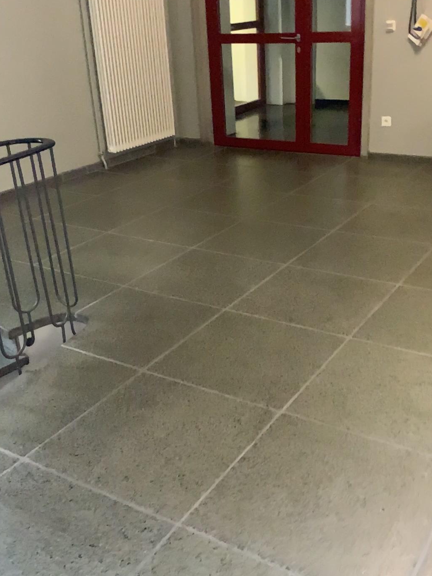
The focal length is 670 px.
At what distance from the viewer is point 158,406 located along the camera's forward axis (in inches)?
105

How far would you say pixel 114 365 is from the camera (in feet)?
9.72

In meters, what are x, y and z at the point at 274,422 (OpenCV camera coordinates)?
(0.22, 0.51, 2.50)

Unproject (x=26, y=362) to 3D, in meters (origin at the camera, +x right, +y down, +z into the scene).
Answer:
(-0.88, 0.34, 3.11)

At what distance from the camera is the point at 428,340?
9.75ft

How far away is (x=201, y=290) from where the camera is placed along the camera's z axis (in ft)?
12.0

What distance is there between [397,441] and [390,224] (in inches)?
94.6

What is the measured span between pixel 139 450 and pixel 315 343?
1.01 meters

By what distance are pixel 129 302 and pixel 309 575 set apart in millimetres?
1996

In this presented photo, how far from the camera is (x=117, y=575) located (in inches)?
73.9

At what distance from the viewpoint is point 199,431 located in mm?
2487

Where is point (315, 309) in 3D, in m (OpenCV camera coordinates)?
(0.50, 0.11, 3.36)

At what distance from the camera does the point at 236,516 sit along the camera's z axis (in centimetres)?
206

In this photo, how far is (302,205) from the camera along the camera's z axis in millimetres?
4950

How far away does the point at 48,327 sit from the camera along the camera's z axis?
3292 millimetres

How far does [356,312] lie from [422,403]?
83 centimetres
